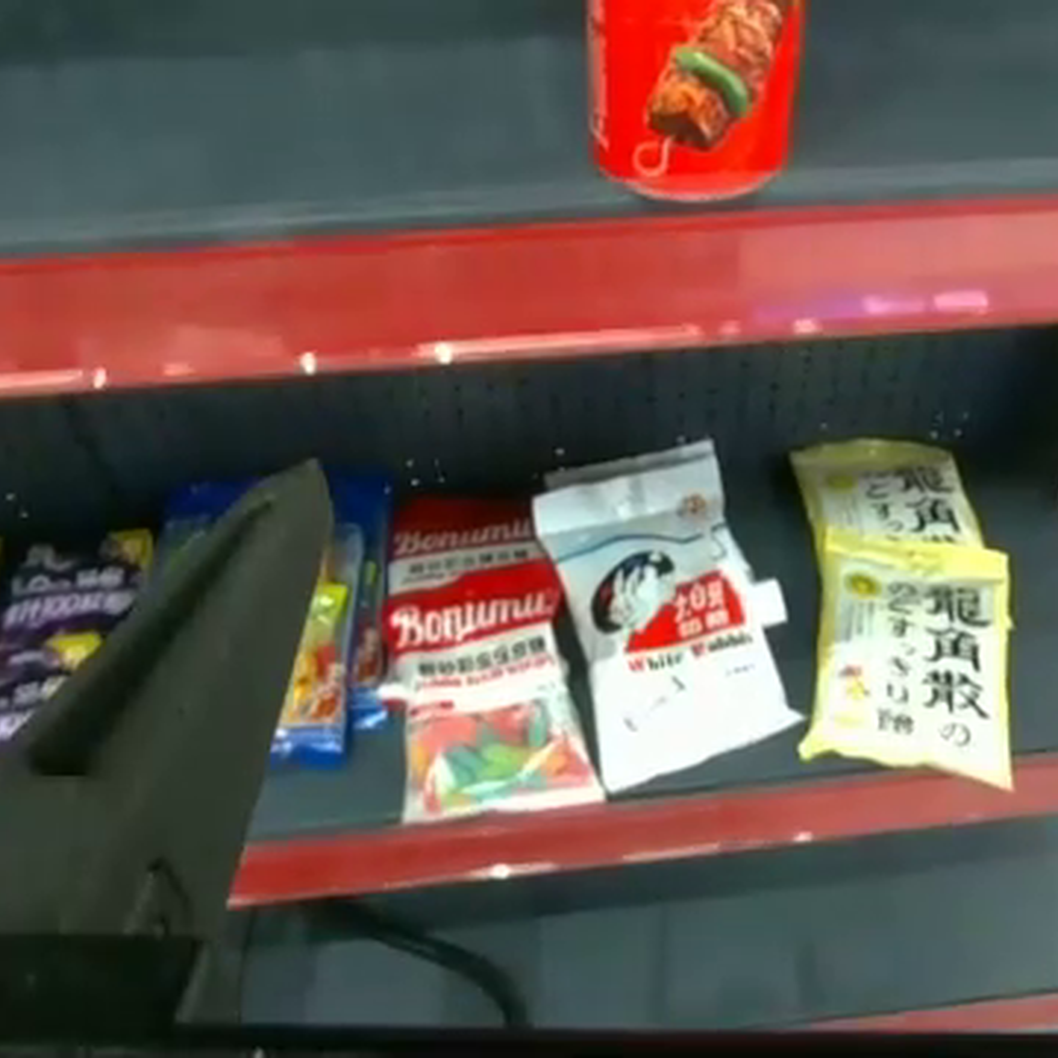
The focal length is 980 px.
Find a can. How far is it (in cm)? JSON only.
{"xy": [692, 57], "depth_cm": 27.7}
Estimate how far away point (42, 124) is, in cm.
35.5
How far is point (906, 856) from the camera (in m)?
1.00
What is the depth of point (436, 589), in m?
0.68
